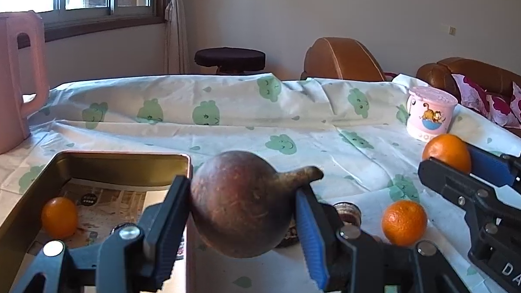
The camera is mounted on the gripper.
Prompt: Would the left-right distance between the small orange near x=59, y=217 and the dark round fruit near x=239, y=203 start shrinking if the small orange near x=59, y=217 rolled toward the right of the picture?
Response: yes

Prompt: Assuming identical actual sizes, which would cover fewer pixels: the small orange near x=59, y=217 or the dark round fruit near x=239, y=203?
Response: the small orange

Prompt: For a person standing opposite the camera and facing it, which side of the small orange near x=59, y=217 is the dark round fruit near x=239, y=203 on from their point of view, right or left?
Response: left

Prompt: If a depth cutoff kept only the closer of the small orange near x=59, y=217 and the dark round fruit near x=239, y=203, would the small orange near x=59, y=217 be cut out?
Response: yes

